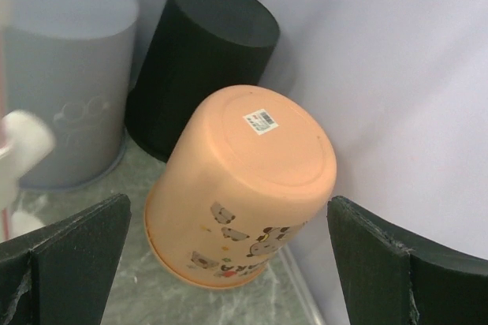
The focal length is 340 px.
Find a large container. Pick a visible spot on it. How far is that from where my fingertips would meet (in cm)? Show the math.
Where the fingertips would meet: at (228, 200), depth ≈ 14.9 cm
Large container: at (244, 186), depth ≈ 37.6 cm
Forward = object depth - fingertip depth = 37.6 - 14.9 = 22.7 cm
Right of the fingertips ≈ 0.8 cm
Down from the fingertips ≈ 1.3 cm
Distance = sqrt(forward^2 + right^2 + down^2) = sqrt(22.7^2 + 0.8^2 + 1.3^2) = 22.8 cm
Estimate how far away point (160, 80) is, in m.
0.554
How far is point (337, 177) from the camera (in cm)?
57.6
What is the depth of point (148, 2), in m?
0.618
